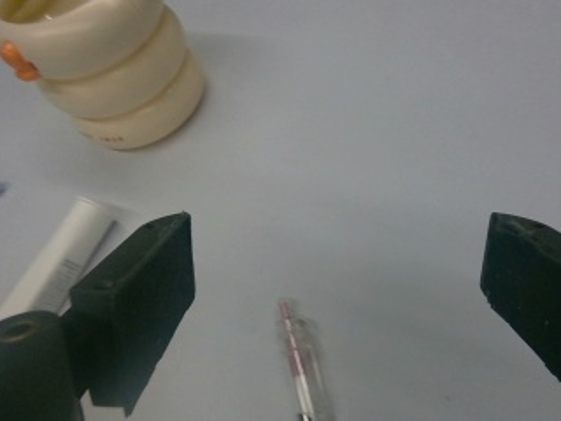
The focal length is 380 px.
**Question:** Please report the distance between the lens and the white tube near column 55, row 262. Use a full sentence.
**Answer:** From the viewpoint of this photo, the white tube near column 55, row 262 is 22.2 cm away.

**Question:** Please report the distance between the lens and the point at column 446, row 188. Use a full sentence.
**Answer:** From the viewpoint of this photo, the point at column 446, row 188 is 21.4 cm away.

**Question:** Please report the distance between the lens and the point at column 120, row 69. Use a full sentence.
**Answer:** From the viewpoint of this photo, the point at column 120, row 69 is 22.9 cm away.

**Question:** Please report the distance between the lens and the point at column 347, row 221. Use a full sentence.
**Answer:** From the viewpoint of this photo, the point at column 347, row 221 is 21.7 cm away.

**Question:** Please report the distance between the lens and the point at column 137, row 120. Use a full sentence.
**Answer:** From the viewpoint of this photo, the point at column 137, row 120 is 25.6 cm away.

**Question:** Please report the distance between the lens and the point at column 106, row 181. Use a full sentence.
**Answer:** From the viewpoint of this photo, the point at column 106, row 181 is 27.8 cm away.

